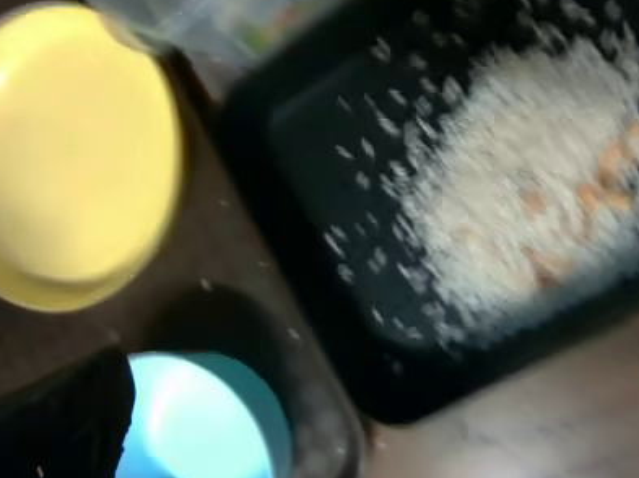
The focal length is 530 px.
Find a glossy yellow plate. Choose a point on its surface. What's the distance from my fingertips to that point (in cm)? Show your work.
Where the fingertips would meet: at (384, 394), depth: about 9.5 cm
Glossy yellow plate: at (56, 145), depth: about 33.6 cm
Ahead = object depth - fingertip depth = 33.6 - 9.5 = 24.1 cm
Right of the fingertips: about -21.1 cm
Down from the fingertips: about -7.1 cm
Distance = sqrt(ahead^2 + right^2 + down^2) = sqrt(24.1^2 + (-21.1)^2 + (-7.1)^2) = 32.8 cm
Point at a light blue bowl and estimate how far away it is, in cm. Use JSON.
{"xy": [207, 447], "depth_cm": 30.6}
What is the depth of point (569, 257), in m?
0.254
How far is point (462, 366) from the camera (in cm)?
26.7
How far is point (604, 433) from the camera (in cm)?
25.3
